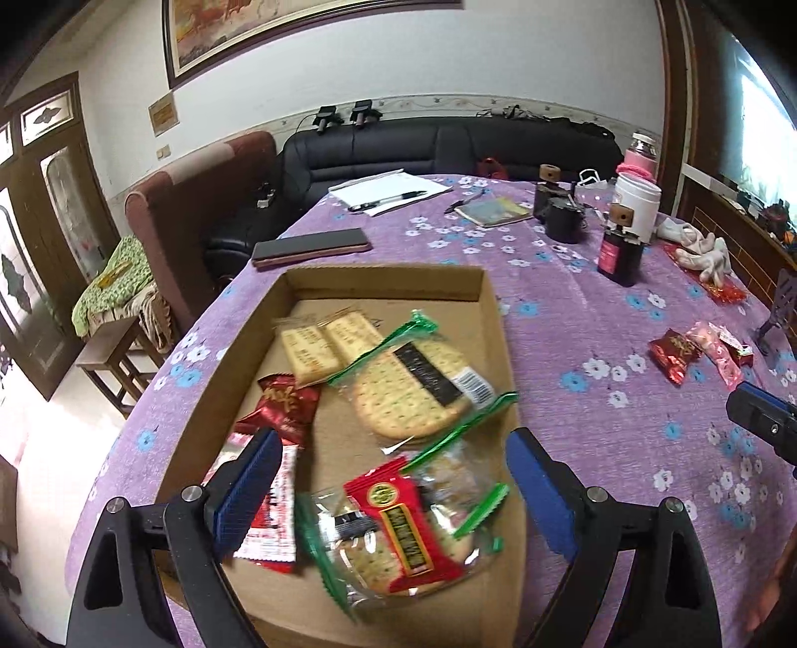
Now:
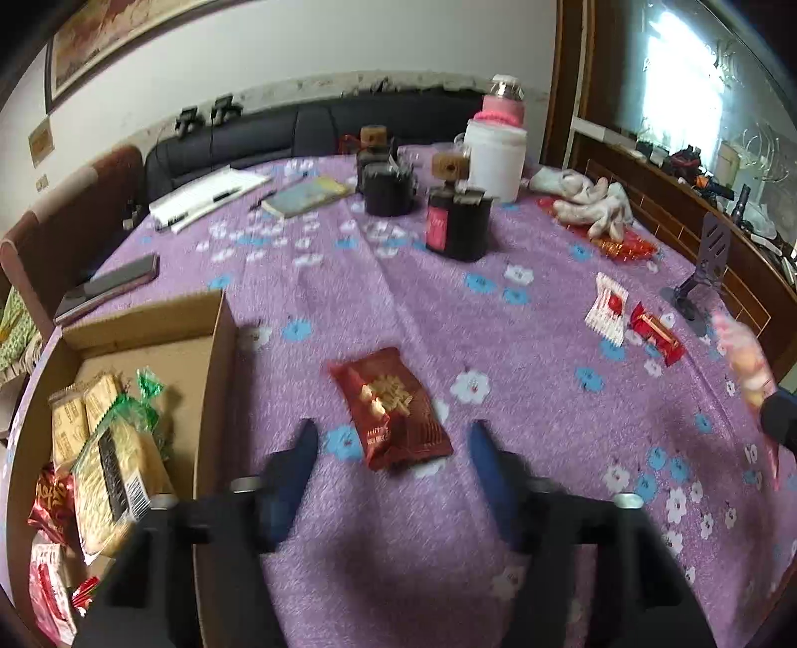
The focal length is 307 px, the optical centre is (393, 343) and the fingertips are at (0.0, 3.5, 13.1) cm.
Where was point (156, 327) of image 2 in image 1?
[406, 284]
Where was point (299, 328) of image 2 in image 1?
[530, 308]
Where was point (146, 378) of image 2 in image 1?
[423, 317]
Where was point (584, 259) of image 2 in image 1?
[696, 296]
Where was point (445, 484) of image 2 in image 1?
[629, 414]
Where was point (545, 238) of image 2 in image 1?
[672, 277]
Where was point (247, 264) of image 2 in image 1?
[467, 256]
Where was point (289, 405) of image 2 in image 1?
[536, 355]
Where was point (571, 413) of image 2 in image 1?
[689, 391]
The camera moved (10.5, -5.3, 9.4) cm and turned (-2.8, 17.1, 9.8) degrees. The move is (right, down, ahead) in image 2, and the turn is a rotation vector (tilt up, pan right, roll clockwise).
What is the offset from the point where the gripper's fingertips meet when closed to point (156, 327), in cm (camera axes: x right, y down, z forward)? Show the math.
Same point in image 1: (406, 284)
Lens distortion: too large to triangulate
Estimated depth ≈ 18.6 cm
Right of the camera ≈ -18.6 cm
Down from the camera ≈ -1.3 cm
Offset = (right, down, depth) − fingertips = (-18.6, -1.3, 18.6) − (0.0, 3.5, 13.1) = (-18.6, -4.8, 5.5) cm
Between the fingers? no
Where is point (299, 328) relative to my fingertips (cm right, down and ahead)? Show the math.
Same point in image 1: (530, 308)
Lens distortion: too large to triangulate
Estimated depth ≈ 21.0 cm
Right of the camera ≈ -6.7 cm
Down from the camera ≈ -1.1 cm
Offset = (right, down, depth) − fingertips = (-6.7, -1.1, 21.0) − (0.0, 3.5, 13.1) = (-6.7, -4.6, 7.9) cm
Between the fingers? no
